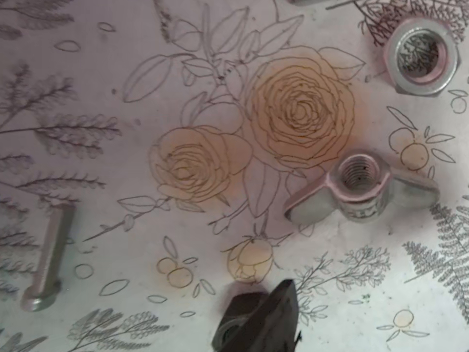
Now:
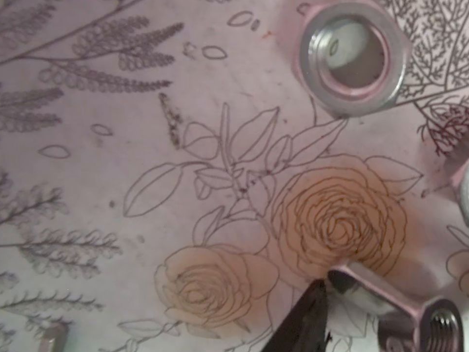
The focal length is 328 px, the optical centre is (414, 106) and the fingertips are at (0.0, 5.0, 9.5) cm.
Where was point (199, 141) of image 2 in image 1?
[185, 35]
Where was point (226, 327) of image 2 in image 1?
[209, 201]
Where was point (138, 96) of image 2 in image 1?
out of view
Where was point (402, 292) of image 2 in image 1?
[347, 155]
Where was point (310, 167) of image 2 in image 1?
[275, 57]
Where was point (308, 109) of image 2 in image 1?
[271, 8]
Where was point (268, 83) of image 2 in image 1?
out of view
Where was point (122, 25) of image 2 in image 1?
out of view
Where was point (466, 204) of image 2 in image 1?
[393, 70]
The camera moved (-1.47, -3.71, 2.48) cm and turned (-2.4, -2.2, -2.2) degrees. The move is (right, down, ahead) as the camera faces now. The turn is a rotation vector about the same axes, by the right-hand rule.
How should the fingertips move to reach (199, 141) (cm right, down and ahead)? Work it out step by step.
Same point in image 1: (185, 35)
Lens distortion: small
Without the rotation = (185, 35) rotated by (2.4, 2.2, 2.2) degrees = (204, 14)
Disparity in y = 14 − 141 = -127 px
Pixels from centre = 14 − 106 = -92 px
Depth = (focal length × move down − pixels from centre × move ahead) / disparity = (328 × (-3.71) − (-92) × 2.48) / (-127) = (-1216.88 − (-228.16)) / (-127) = -988.72 / (-127) = 7.8 cm
Right of the camera = (x − centre x) × depth / focal length = (199 − 414) × 7.8 / 328 = -5.1 cm
Down from the camera = (y − centre y) × depth / focal length = (141 − 106) × 7.8 / 328 = 0.8 cm
Offset = (right, down, depth) − fingertips = (-5.1, 0.8, 7.8) − (0.0, 5.0, 9.5) = (-5.1, -4.2, -1.7) cm
Between the fingers? no
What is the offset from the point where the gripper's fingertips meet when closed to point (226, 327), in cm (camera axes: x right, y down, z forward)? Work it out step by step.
Same point in image 1: (209, 201)
Lens distortion: small
Without the rotation = (209, 201) rotated by (2.4, 2.2, 2.2) degrees = (225, 177)
Disparity in y = 177 − 327 = -150 px
Pixels from centre = 177 − 106 = 71 px
Depth = (focal length × move down − pixels from centre × move ahead) / disparity = (328 × (-3.71) − 71 × 2.48) / (-150) = (-1216.88 − 176.08) / (-150) = -1392.96 / (-150) = 9.3 cm
Right of the camera ≈ -5.3 cm
Down from the camera ≈ 5.9 cm
Offset = (right, down, depth) − fingertips = (-5.3, 5.9, 9.3) − (0.0, 5.0, 9.5) = (-5.3, 0.9, -0.2) cm
Between the fingers? no
